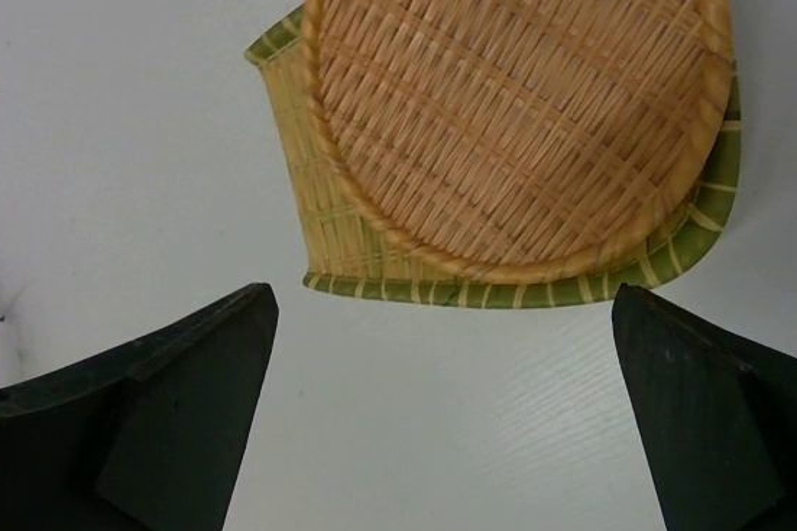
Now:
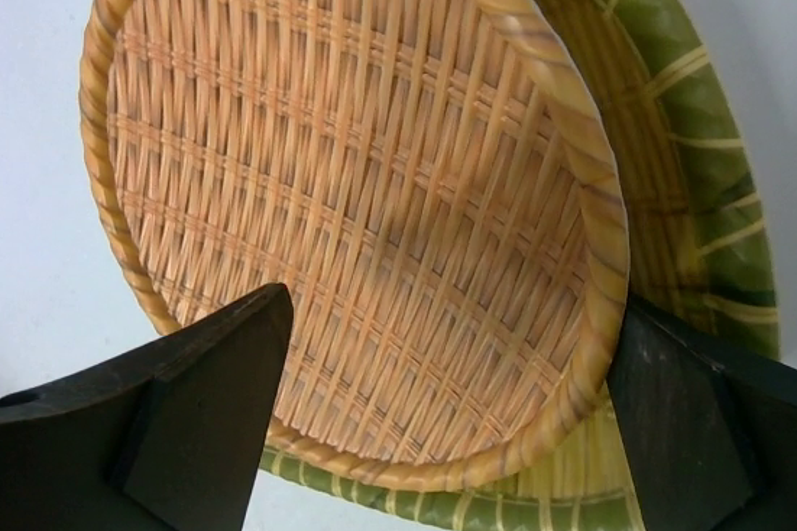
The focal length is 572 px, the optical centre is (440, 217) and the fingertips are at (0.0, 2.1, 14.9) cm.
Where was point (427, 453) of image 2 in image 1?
[532, 255]
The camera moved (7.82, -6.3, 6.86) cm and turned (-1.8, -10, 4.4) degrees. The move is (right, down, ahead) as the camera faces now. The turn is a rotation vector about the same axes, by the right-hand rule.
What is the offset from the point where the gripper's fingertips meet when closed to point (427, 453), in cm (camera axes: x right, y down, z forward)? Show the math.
Match in image 1: (532, 255)
Lens distortion: small
Without the rotation = (532, 255) rotated by (1.8, 10, -4.4) degrees = (640, 227)
Shift in y = 227 - 453 = -226 px
Pixels from centre = 227 - 217 = 10 px
Depth = (focal length * move down - pixels from centre * move ahead) / shift = (572 * (-6.3) - 10 * 6.86) / (-226) = (-3603.6 - 68.6) / (-226) = -3672.2 / (-226) = 16.2 cm
Right of the camera = (x - centre x) * depth / focal length = (427 - 440) * 16.2 / 572 = -0.4 cm
Down from the camera = (y - centre y) * depth / focal length = (453 - 217) * 16.2 / 572 = 6.7 cm
From the fingertips = (right, down, depth) - fingertips = (-0.4, 6.7, 16.2) - (0.0, 2.1, 14.9) = (-0.4, 4.6, 1.3) cm
Between the fingers? no
